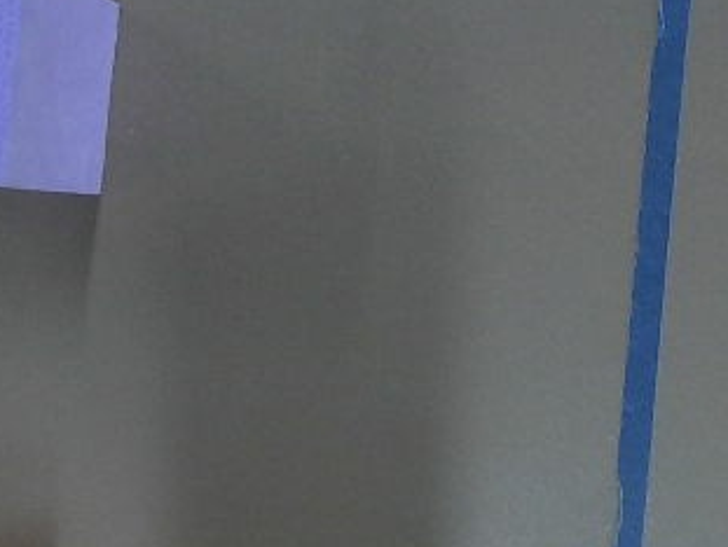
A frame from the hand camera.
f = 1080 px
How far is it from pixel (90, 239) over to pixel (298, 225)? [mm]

Approx. 67 millimetres

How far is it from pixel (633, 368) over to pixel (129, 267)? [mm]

Approx. 163 millimetres

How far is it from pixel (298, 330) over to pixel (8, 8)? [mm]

Approx. 125 millimetres

